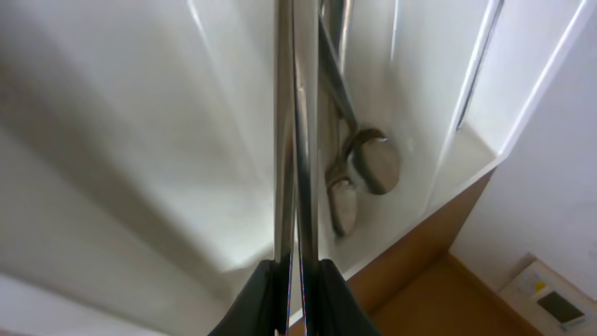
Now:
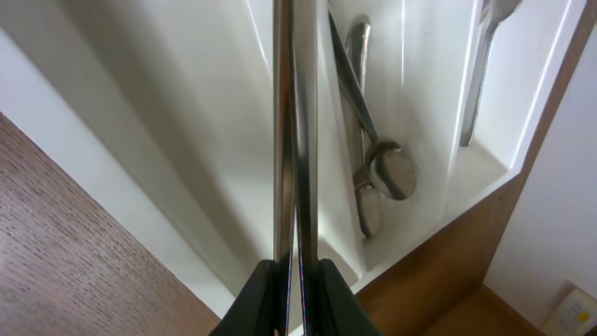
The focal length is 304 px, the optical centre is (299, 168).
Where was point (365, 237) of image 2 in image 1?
[337, 236]
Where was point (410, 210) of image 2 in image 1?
[390, 204]
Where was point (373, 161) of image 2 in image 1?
[351, 153]
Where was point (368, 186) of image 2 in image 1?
[344, 181]
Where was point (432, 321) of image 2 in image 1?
[399, 290]
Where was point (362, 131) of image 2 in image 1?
[340, 119]
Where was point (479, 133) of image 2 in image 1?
[471, 117]
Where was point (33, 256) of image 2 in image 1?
out of view
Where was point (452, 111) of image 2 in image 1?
[453, 97]
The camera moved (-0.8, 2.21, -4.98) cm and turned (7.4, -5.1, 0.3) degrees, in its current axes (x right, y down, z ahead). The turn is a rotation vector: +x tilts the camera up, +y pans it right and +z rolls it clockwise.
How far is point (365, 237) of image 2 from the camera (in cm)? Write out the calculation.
Same point in image 1: (337, 236)
Lens distortion: small
Without the rotation = (337, 236) rotated by (-7.4, 5.1, -0.3) degrees = (367, 280)
Shift in y = 280 - 237 = 43 px
Pixels from centre = 280 - 168 = 112 px
Depth = (focal length * move down - pixels from centre * move ahead) / shift = (304 * 2.21 - 112 * (-4.98)) / 43 = (671.84 - (-557.76)) / 43 = 1229.6 / 43 = 28.6 cm
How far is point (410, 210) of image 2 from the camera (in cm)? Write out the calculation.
Same point in image 1: (390, 204)
Lens distortion: small
Without the rotation = (390, 204) rotated by (-7.4, 5.1, -0.3) degrees = (423, 246)
Shift in y = 246 - 210 = 36 px
Pixels from centre = 246 - 168 = 78 px
Depth = (focal length * move down - pixels from centre * move ahead) / shift = (304 * 2.21 - 78 * (-4.98)) / 36 = (671.84 - (-388.44)) / 36 = 1060.28 / 36 = 29.5 cm
